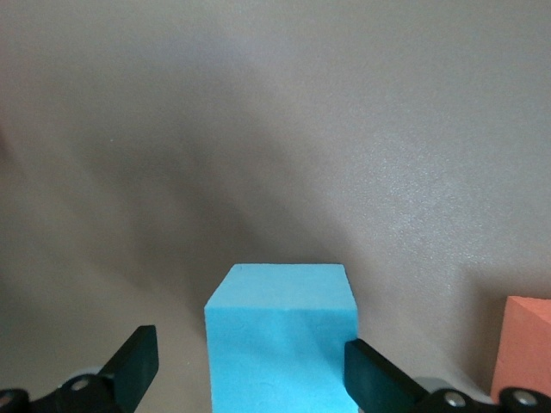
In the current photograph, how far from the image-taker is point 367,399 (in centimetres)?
8.7

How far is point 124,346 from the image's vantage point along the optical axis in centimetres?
12.8

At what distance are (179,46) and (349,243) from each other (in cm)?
13.6

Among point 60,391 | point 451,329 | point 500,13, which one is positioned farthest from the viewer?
point 451,329

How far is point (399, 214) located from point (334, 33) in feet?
0.32

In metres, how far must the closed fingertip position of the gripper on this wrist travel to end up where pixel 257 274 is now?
0.03

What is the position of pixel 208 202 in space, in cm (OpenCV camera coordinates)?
(-3.7, -0.3, 18.2)

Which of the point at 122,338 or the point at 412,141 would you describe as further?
the point at 122,338

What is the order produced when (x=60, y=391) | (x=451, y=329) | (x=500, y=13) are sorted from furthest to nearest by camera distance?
(x=451, y=329)
(x=500, y=13)
(x=60, y=391)

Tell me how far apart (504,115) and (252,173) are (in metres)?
0.13

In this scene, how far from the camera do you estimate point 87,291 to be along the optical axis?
0.20m

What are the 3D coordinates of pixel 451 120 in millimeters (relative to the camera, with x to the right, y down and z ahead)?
(87, -43, 165)

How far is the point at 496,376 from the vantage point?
0.18 metres

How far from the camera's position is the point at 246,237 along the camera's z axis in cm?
18.2

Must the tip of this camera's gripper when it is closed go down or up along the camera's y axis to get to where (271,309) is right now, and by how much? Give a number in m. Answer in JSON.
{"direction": "up", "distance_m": 0.022}

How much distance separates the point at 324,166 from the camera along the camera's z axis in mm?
173

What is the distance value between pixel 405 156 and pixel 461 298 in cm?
8.2

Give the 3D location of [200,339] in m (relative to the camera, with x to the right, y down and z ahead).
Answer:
(-0.045, 0.077, 0.193)

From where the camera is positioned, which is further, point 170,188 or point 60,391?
point 170,188

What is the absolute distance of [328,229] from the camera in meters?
0.18

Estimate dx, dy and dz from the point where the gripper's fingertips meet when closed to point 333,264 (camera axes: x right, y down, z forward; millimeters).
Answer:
(41, -29, 16)

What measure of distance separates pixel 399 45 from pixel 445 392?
0.492ft

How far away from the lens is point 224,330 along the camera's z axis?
127mm

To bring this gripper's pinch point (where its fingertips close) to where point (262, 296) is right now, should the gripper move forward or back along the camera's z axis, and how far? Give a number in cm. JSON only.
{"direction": "back", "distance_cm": 2.6}

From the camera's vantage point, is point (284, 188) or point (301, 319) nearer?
point (301, 319)

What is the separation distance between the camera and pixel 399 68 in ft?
0.54

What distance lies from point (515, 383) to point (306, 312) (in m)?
0.12
